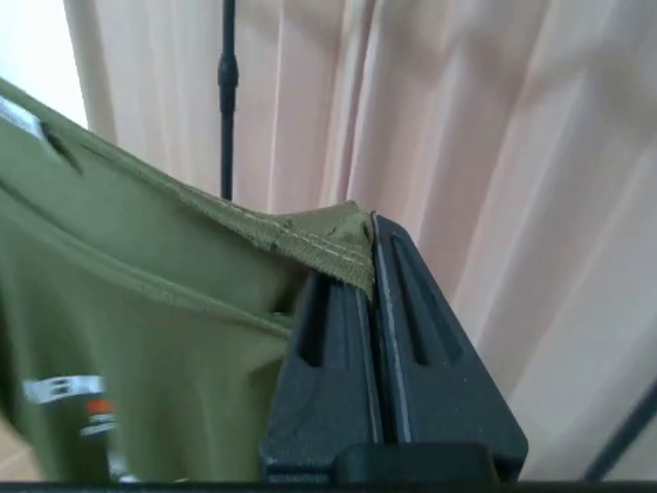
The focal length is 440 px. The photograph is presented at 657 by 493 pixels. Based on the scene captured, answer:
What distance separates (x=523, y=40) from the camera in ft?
2.096

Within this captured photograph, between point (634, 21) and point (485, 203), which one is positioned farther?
point (485, 203)

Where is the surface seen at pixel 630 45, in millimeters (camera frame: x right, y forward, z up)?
(391, 572, 260)

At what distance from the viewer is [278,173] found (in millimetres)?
1008

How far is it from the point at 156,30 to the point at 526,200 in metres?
0.908

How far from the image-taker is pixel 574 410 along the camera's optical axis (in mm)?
875

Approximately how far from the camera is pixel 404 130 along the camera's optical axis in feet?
2.707

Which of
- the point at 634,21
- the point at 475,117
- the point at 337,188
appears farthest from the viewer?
the point at 337,188

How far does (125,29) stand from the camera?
1.122 metres

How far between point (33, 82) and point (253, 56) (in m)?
1.027

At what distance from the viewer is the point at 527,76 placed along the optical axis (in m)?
0.663

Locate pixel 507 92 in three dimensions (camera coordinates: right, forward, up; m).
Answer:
(0.275, 0.682, 0.237)

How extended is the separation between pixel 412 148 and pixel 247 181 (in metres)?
0.485

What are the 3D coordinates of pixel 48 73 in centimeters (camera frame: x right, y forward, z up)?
(-90.9, 144.0, 56.3)

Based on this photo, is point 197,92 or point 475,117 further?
point 197,92

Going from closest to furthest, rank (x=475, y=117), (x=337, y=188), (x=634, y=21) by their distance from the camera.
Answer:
1. (x=634, y=21)
2. (x=475, y=117)
3. (x=337, y=188)

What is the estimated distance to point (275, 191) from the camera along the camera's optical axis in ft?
3.419

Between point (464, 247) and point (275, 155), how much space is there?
0.446 meters

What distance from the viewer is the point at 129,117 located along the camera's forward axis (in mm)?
1289

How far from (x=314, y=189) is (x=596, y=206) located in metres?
0.559

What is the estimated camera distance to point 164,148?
1249 millimetres

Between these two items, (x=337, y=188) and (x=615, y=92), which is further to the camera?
(x=337, y=188)

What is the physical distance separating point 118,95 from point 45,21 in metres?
0.349
